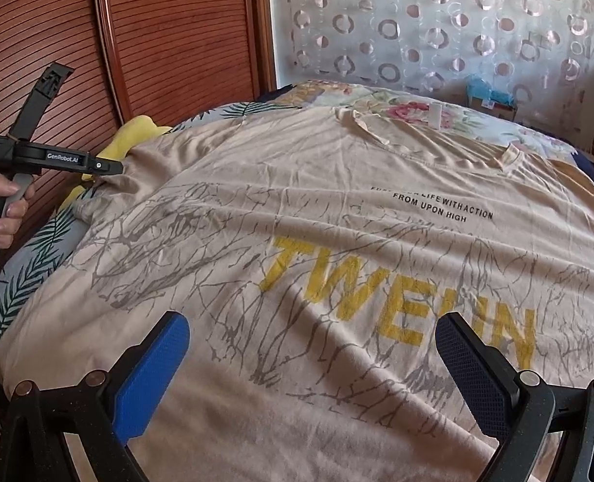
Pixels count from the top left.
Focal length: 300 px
Now find how far the spot at (495, 373) is from the spot at (531, 167). Give it in centimeters. Round it. -> 26
Tell me the distance from the camera to the spot at (396, 2). Give it in centimeters. Round it. -> 133
What's the length of the vector from the spot at (400, 64) to the spot at (396, 2)? Give it in centimeters. Round it. -> 42
Depth ordering question: the spot at (384, 476) in front of the spot at (531, 167) relative to the camera? Answer yes or no. -> Yes.
Am I right that the spot at (400, 64) is closer to the camera than the spot at (400, 316), or not? Answer yes or no. -> No.
depth from camera for the spot at (161, 88)
Give it in centimeters. Round it. -> 81
i need the depth for the spot at (495, 373)
Give it in centimeters. Round it. -> 7
